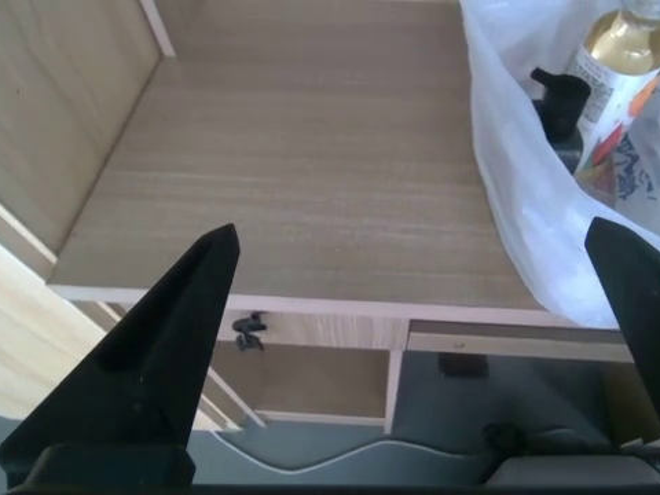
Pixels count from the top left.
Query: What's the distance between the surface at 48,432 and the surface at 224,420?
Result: around 93.2 cm
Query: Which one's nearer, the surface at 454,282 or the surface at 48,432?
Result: the surface at 48,432
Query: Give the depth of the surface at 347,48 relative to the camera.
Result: around 59.3 cm
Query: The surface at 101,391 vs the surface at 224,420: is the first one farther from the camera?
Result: no
